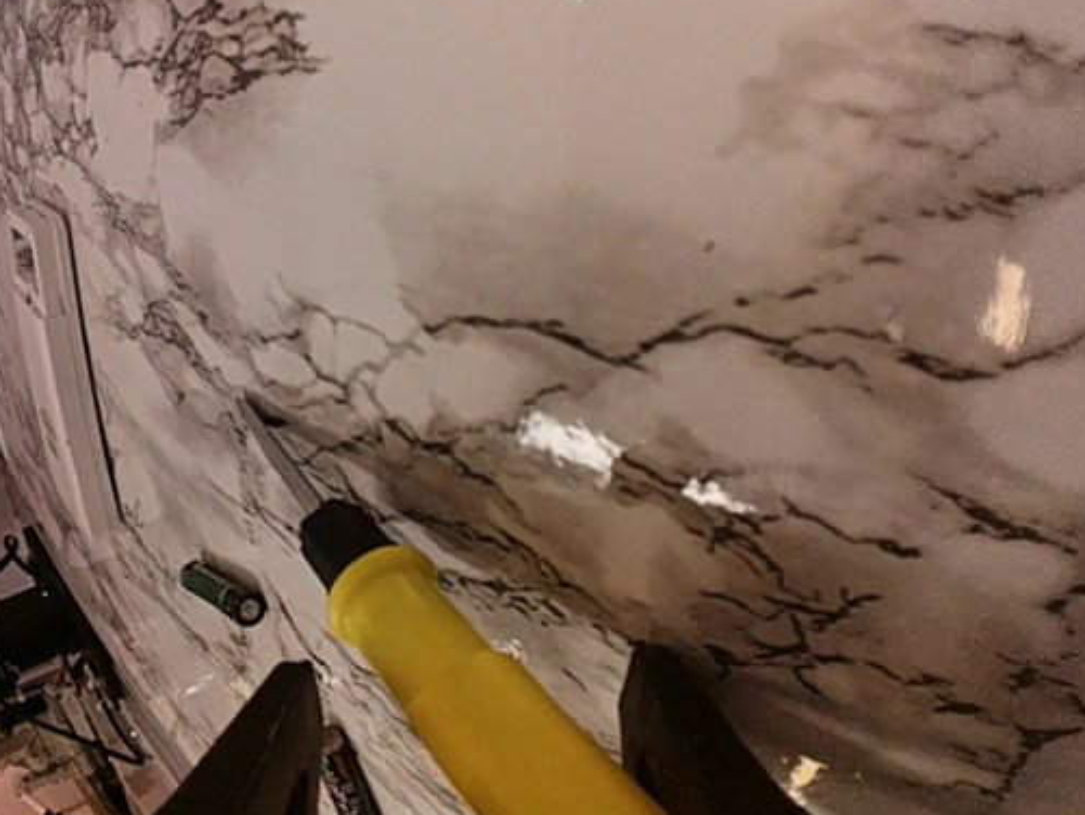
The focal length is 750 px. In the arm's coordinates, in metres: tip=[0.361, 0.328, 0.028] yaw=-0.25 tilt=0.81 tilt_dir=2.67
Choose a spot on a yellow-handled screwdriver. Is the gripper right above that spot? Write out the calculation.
Yellow-handled screwdriver: at (531, 774)
Going straight down, the gripper lands at: (471, 687)
Gap right in the image ~ 0.018 m
Gap up in the image ~ 0.005 m (as if seen from straight overhead; perspective puts the point's pixel below the landing spot)
Image right, in the arm's axes = (cos(yaw), sin(yaw)) = (cos(-0.25), sin(-0.25)) = (0.969, -0.247)
Image up, in the arm's axes = (-sin(yaw), cos(yaw)) = (0.247, 0.969)
Move = gap right * image right + gap up * image up = 0.018 * (0.969, -0.247) + 0.005 * (0.247, 0.969) = (0.019, 0.000) m
Target = tip + move = (0.361, 0.328) + (0.019, 0.000) = (0.380, 0.328) m
Distance to move = sqrt(0.019**2 + 0.000**2) = 0.019 m
Lined up (within 0.02 m)? 0.019 < 0.02, so yes
